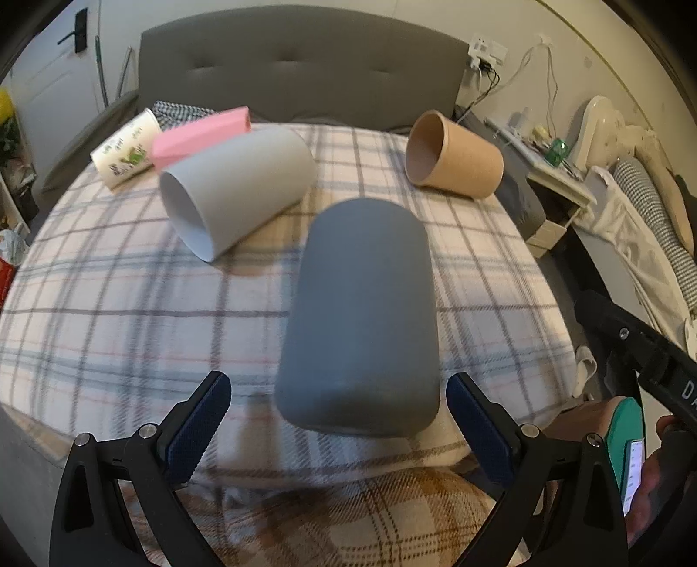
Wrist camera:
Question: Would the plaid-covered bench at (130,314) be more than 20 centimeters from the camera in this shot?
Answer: No.

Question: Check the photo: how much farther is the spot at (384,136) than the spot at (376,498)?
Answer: 23.2 centimeters.

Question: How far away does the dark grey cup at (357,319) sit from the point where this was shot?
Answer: 9.7 centimeters.

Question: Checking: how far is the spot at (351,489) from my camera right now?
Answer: 11.0 centimeters.

